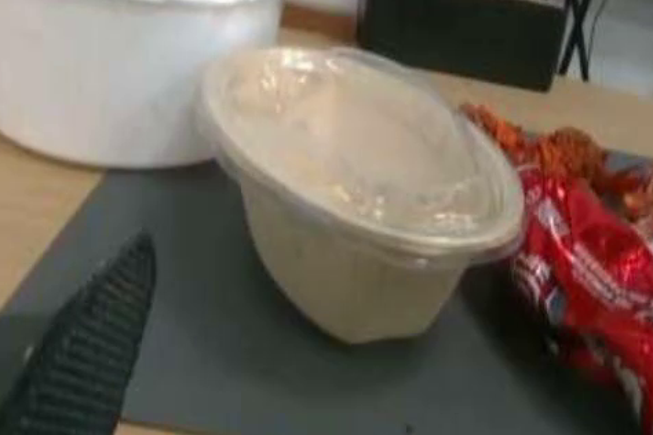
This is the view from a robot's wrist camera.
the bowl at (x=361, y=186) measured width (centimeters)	17.2
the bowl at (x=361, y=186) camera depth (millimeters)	277
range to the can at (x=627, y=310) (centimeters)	29.7
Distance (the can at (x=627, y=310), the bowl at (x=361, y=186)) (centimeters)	12.7
